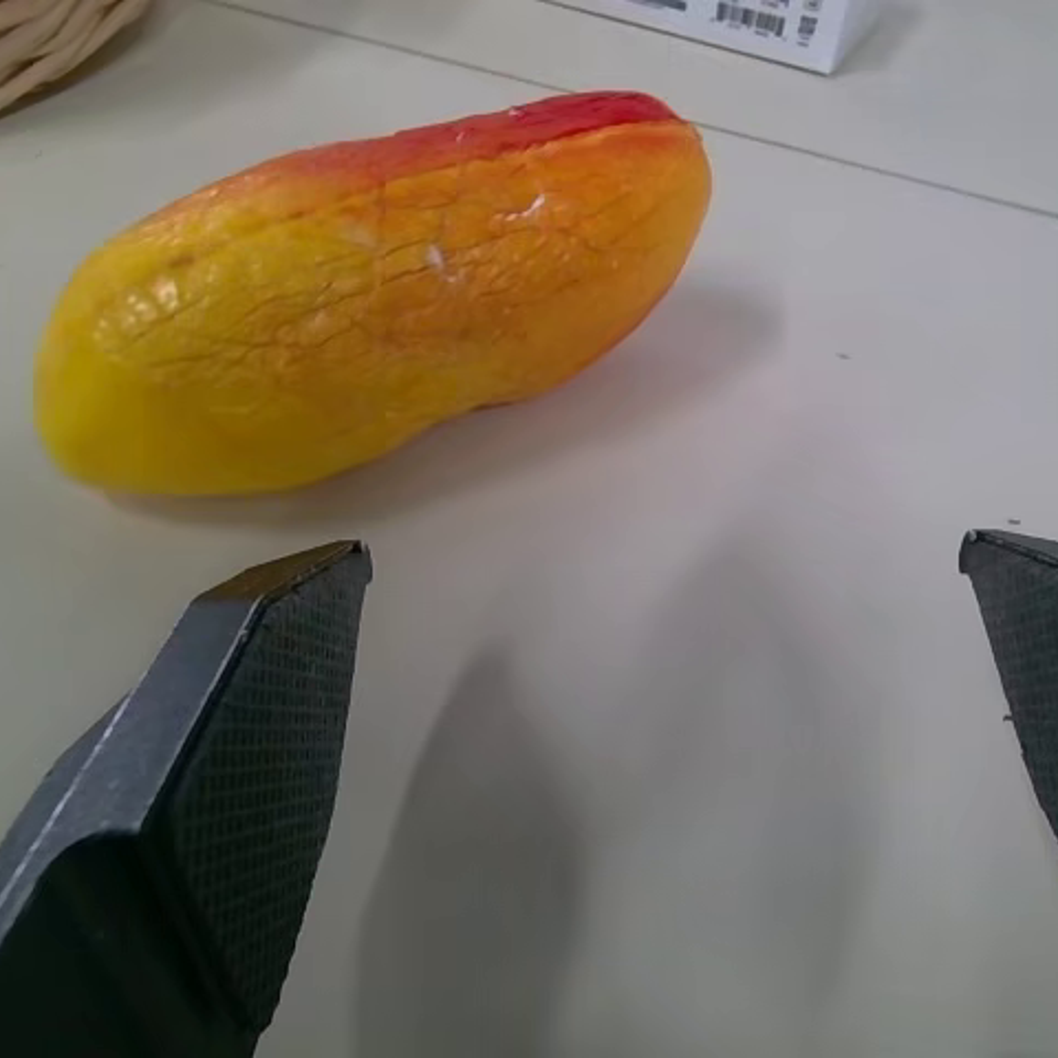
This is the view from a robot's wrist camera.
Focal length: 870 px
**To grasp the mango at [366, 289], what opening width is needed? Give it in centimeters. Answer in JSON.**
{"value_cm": 4}

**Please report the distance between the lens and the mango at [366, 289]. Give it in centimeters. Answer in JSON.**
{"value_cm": 12}

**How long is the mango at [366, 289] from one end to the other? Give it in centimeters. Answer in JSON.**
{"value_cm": 11}

